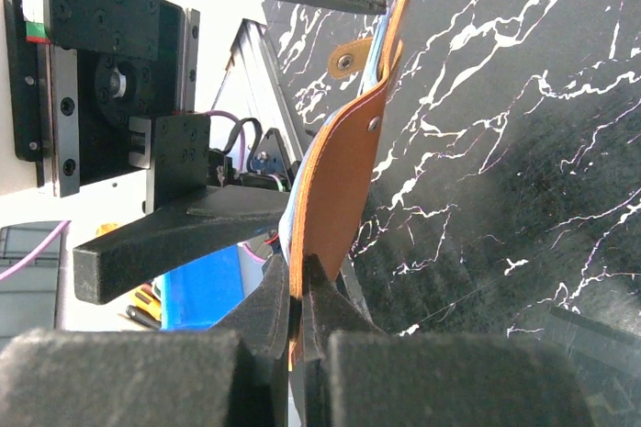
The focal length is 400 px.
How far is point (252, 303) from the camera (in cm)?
9.5
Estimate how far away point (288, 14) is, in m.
0.50
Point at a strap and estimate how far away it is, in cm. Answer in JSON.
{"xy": [349, 55], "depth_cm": 21.7}
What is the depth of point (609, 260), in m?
0.19
